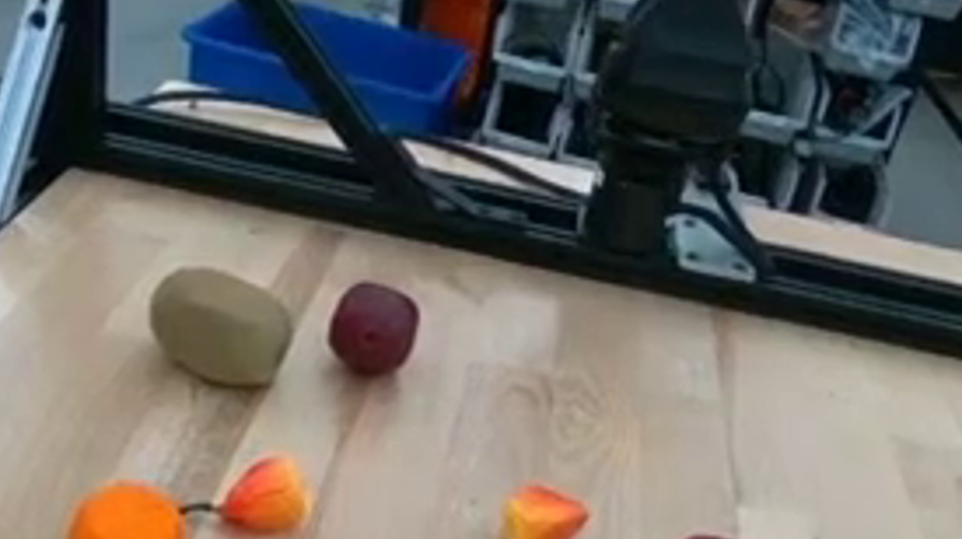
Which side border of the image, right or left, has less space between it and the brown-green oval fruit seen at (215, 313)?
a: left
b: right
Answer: a: left
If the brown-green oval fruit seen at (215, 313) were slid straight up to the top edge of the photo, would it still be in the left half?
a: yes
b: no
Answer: a: yes
